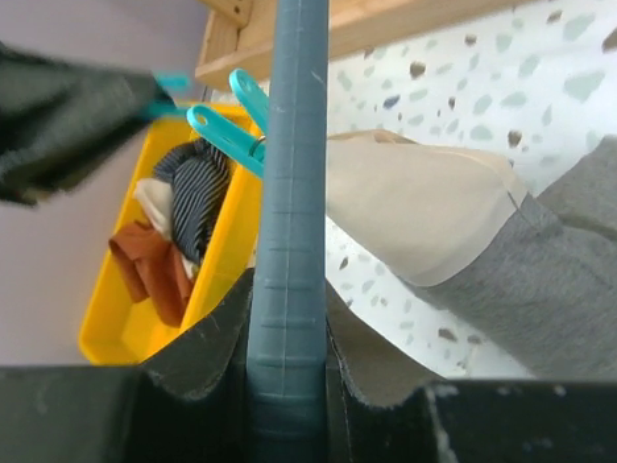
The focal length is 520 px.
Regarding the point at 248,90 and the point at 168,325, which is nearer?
the point at 248,90

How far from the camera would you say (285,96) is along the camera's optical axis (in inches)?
3.59

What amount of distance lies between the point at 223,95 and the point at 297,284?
0.684 meters

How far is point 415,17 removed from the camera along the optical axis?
1.586 feet

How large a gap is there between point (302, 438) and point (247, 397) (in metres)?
0.011

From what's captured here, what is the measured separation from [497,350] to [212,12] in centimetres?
56.6

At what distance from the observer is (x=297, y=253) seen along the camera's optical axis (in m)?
0.087

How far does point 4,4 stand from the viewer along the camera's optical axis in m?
0.627

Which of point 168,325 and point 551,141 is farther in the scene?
point 168,325

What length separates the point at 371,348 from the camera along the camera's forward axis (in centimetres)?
8.8

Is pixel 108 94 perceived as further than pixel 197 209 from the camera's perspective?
No

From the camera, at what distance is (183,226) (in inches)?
24.57

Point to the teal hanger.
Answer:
(226, 136)

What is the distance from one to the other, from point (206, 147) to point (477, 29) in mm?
361

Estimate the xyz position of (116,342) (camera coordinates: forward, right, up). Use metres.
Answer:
(0.740, -0.277, -0.160)

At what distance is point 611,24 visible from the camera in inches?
15.20

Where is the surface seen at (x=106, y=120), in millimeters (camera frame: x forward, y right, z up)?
(234, -93, 51)

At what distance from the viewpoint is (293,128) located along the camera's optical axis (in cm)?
8.9
